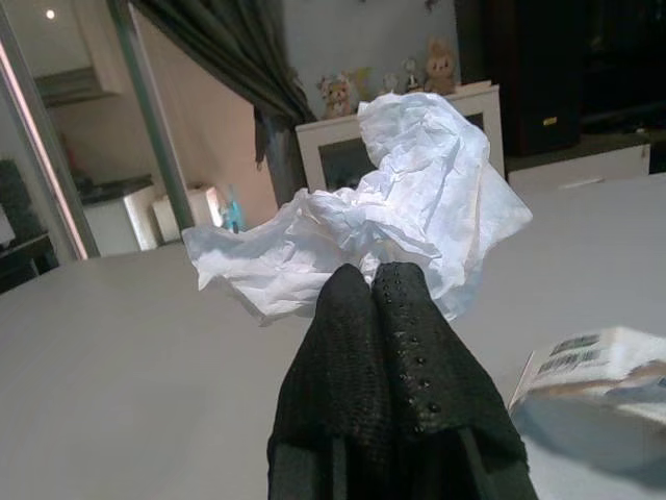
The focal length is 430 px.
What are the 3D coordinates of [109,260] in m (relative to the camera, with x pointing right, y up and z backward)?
(-0.434, -0.021, -0.810)

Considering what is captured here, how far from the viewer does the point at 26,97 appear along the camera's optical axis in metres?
1.144

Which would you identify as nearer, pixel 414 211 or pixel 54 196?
pixel 414 211

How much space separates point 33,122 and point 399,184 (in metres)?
1.378

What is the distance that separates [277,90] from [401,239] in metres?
1.366

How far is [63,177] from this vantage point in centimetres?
126.3

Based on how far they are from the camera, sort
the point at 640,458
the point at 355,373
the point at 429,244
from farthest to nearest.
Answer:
the point at 640,458 → the point at 429,244 → the point at 355,373

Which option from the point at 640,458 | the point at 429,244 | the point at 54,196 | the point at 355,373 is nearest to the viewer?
the point at 355,373

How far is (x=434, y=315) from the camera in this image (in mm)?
72

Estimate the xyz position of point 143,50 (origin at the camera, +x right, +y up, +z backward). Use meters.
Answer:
(-0.606, 0.627, -1.322)

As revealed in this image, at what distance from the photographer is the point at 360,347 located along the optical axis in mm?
65

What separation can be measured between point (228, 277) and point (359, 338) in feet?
0.180

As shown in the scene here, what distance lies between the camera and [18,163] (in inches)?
45.68

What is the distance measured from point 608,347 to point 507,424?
18.8 centimetres

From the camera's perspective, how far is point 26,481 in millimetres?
278

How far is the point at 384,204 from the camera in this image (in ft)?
0.397

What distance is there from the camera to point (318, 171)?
1.236m

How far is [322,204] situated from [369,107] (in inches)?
1.96

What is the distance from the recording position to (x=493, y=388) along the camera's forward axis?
0.063 meters

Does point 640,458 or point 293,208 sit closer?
point 293,208

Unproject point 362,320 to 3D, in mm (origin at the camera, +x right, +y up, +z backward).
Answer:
(5, -12, -72)
